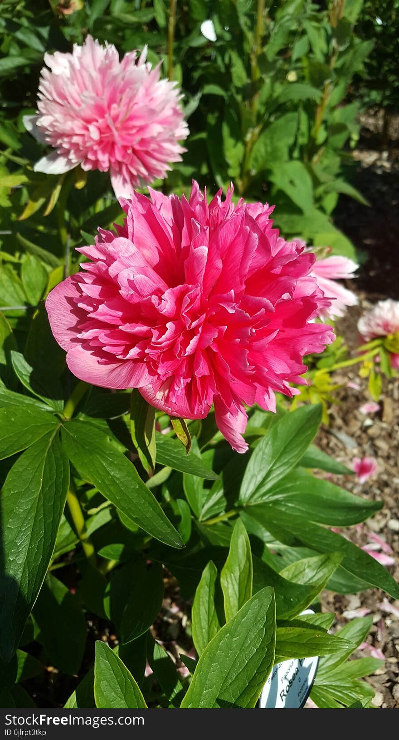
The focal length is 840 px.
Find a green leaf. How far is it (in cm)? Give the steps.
Location: (117, 479)
Edge pixels: (65, 424), (179, 547)
Apparent size = √((179 - 65)² + (547 - 424)²) = 168 px
Physical size ≈ 8.9 cm
Depth = focal length · physical size / apparent size = 840 · 8.9 / 168 = 44.5 cm
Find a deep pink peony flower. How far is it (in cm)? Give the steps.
Location: (192, 309)
Edge pixels: (50, 294), (330, 327)
Apparent size = √((330 - 50)² + (327 - 294)²) = 282 px
Physical size ≈ 13.8 cm
Depth = focal length · physical size / apparent size = 840 · 13.8 / 282 = 41.1 cm
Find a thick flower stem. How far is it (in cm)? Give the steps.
Location: (64, 220)
Edge pixels: (64, 277), (68, 172)
Apparent size = √((68 - 64)² + (277 - 172)²) = 105 px
Physical size ≈ 8.0 cm
Depth = focal length · physical size / apparent size = 840 · 8.0 / 105 = 64.0 cm
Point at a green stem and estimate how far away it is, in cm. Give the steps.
Location: (80, 525)
Edge pixels: (71, 482), (92, 564)
Apparent size = √((92 - 71)² + (564 - 482)²) = 85 px
Physical size ≈ 5.4 cm
Depth = focal length · physical size / apparent size = 840 · 5.4 / 85 = 53.4 cm
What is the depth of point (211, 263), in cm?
40.7
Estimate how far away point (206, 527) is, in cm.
56.5
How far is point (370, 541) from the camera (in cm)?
84.5
